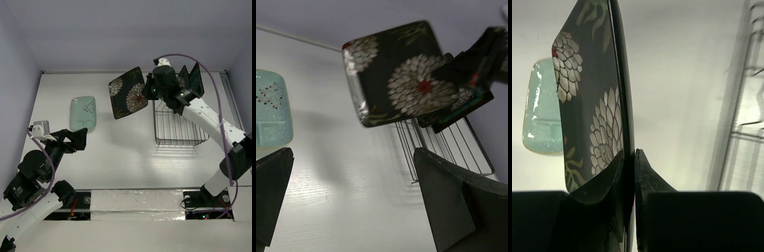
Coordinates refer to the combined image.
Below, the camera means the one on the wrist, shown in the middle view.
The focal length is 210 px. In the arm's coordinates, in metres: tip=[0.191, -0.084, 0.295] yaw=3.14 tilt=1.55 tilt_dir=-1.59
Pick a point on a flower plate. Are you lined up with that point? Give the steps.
Flower plate: at (399, 73)
Where the gripper would land if it went straight down: (285, 228)
Gap right in the picture ≈ 0.134 m
Gap up in the picture ≈ 0.259 m
Picture right, in the arm's axes = (cos(yaw), sin(yaw)) = (cos(3.14), sin(3.14)) = (-1.000, 0.002)
Picture up, in the arm's axes = (-sin(yaw), cos(yaw)) = (-0.002, -1.000)
Move = gap right × picture right + gap up × picture up = 0.134 × (-1.000, 0.002) + 0.259 × (-0.002, -1.000) = (-0.135, -0.259) m
New position = tip + move = (0.191, -0.084) + (-0.135, -0.259) = (0.056, -0.343) m
Distance to move = √((-0.135)² + (-0.259)²) = 0.292 m
Lined up (within 0.02 m)? 0.292 ≥ 0.02, so no
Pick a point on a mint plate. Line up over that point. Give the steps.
Mint plate: at (256, 114)
Where the gripper would land if it went straight down: (285, 228)
Gap right in the picture ≈ -0.108 m
Gap up in the picture ≈ 0.213 m
Picture right, in the arm's axes = (cos(yaw), sin(yaw)) = (cos(3.14), sin(3.14)) = (-1.000, 0.002)
Picture up, in the arm's axes = (-sin(yaw), cos(yaw)) = (-0.002, -1.000)
Move = gap right × picture right + gap up × picture up = -0.108 × (-1.000, 0.002) + 0.213 × (-0.002, -1.000) = (0.108, -0.213) m
New position = tip + move = (0.191, -0.084) + (0.108, -0.213) = (0.299, -0.297) m
Distance to move = √(0.108² + (-0.213)²) = 0.239 m
Lined up before the move (within 0.02 m)? 0.239 ≥ 0.02, so no
